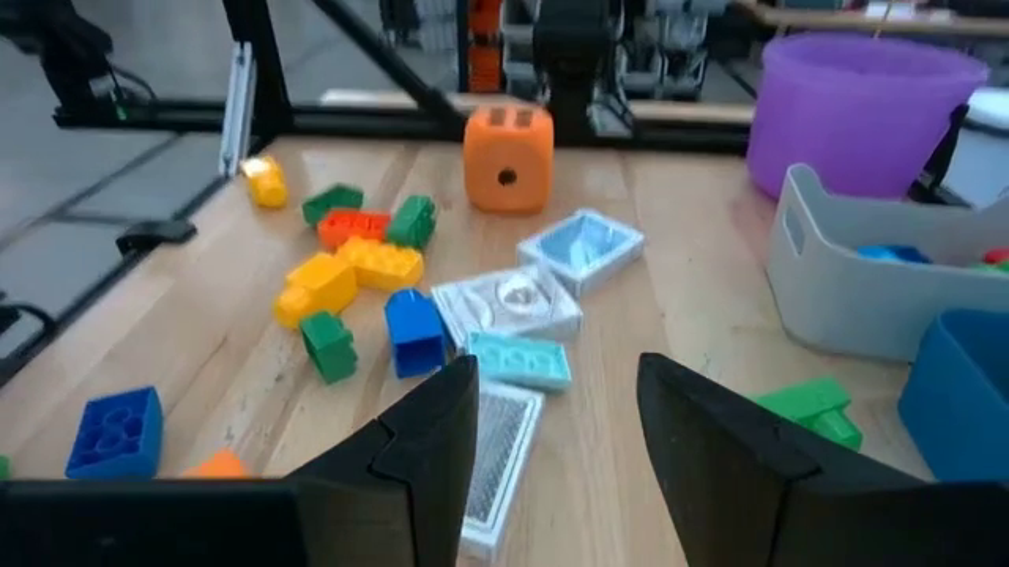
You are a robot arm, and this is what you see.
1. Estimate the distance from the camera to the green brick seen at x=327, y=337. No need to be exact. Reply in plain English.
Roughly 0.31 metres from the viewpoint.
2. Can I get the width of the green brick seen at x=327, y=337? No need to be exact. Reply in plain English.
Roughly 0.03 metres.
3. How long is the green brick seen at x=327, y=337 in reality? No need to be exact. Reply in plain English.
Looks like 0.04 metres.
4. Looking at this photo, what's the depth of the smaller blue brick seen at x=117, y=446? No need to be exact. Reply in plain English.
It's roughly 0.26 metres from the lens.
